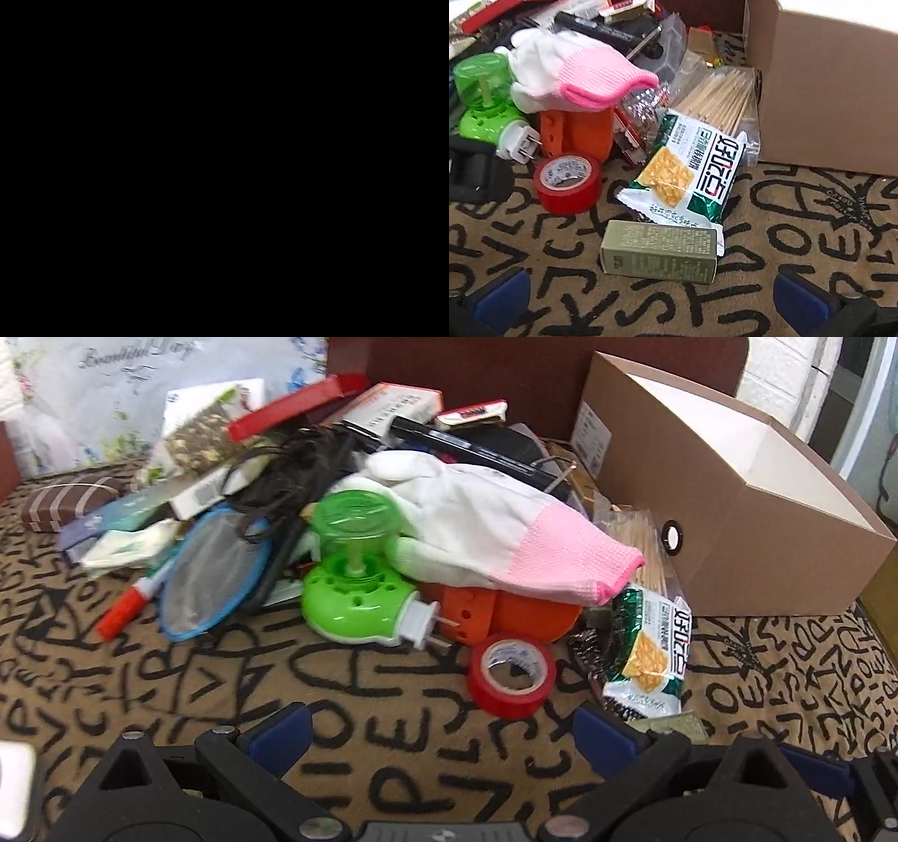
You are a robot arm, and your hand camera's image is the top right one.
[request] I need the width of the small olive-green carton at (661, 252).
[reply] About 2.9 centimeters, judging by the image.
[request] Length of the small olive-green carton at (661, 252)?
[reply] I make the small olive-green carton at (661, 252) about 5.9 centimeters.
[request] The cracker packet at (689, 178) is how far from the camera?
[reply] 21.5 centimeters.
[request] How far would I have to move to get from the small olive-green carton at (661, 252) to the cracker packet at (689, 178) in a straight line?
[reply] I'd say 5.0 centimeters.
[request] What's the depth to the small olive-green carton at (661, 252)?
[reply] Approximately 18.6 centimeters.
